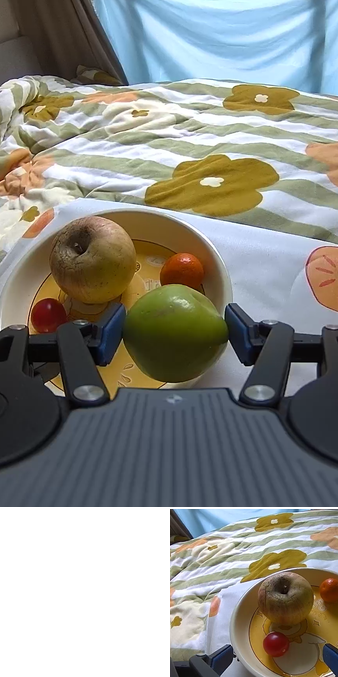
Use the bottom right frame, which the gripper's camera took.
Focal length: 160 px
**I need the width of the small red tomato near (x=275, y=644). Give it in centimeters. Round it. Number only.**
3

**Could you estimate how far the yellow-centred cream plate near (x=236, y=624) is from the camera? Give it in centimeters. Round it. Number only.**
22

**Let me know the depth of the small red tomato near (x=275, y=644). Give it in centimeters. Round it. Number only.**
19

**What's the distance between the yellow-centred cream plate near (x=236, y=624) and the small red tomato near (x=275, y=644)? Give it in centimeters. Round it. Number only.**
6

